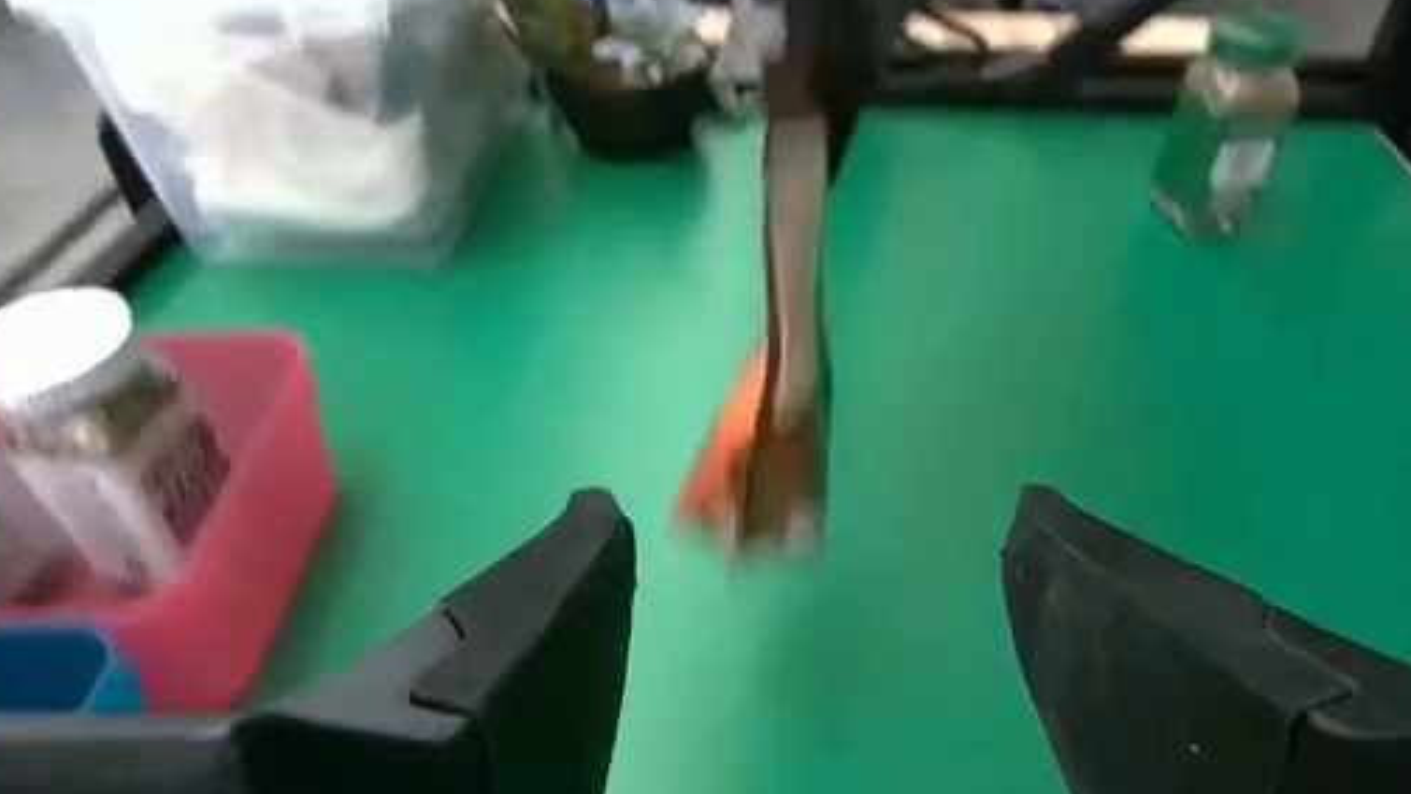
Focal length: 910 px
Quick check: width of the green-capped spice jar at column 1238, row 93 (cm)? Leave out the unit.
5.3

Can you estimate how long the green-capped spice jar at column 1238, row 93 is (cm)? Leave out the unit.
11.5

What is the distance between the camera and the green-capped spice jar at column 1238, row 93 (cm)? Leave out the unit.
46.6

